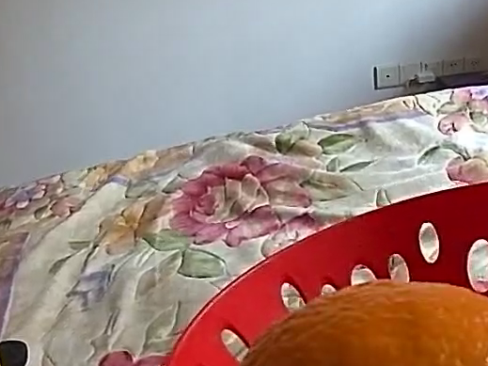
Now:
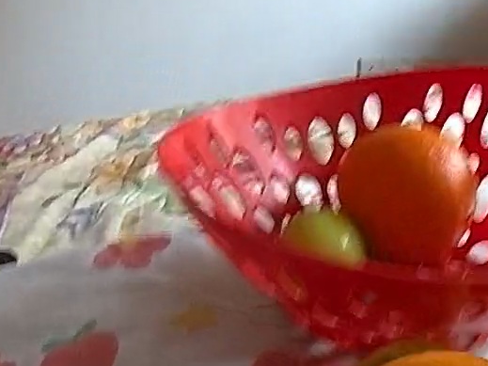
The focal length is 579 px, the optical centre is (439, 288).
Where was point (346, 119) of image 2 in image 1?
[395, 259]
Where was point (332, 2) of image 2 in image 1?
[342, 10]
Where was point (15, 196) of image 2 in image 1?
[21, 262]
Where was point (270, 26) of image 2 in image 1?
[279, 41]
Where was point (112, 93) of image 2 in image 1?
[119, 122]
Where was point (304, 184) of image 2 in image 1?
hidden
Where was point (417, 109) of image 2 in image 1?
[485, 239]
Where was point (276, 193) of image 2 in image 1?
out of view
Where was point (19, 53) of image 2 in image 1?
[18, 88]
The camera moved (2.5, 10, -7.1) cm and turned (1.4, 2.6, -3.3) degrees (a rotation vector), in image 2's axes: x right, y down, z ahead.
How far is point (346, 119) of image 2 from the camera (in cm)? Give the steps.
In image 1: (395, 259)
Lens distortion: too large to triangulate
Estimated depth: about 37.1 cm
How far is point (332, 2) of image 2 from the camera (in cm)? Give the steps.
In image 1: (342, 10)
Lens distortion: too large to triangulate
Estimated depth: about 185.5 cm
